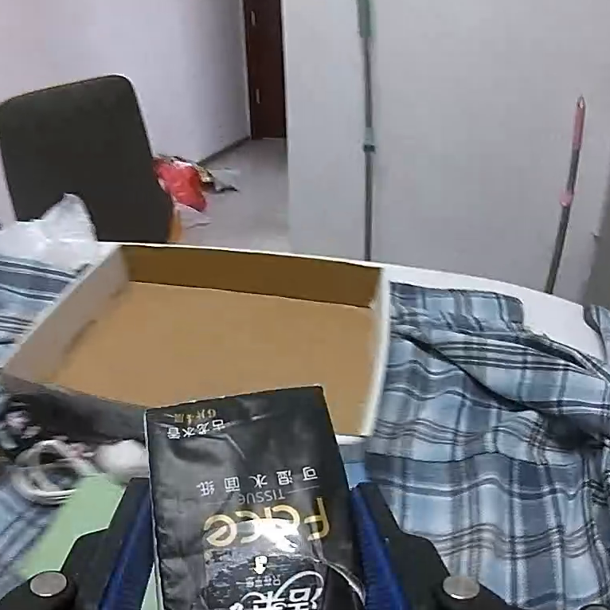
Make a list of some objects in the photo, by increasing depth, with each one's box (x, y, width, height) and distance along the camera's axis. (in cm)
1. open cardboard box: [1, 244, 388, 195], 39.5 cm
2. red plastic bag: [154, 157, 53, 55], 244.5 cm

